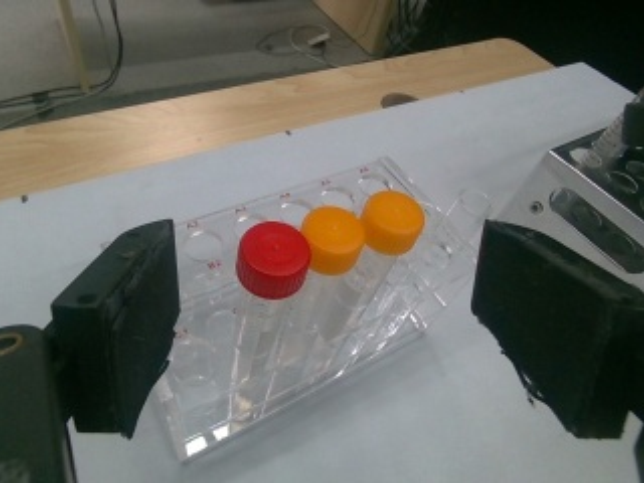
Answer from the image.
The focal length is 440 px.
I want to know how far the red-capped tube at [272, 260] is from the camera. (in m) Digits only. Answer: 0.120
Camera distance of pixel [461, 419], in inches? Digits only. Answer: 9.4
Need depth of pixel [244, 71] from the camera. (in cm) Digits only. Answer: 169.2
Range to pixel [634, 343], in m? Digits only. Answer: 0.070
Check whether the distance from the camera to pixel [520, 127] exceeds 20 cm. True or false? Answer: true
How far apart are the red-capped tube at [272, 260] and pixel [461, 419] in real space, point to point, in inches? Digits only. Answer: 6.7
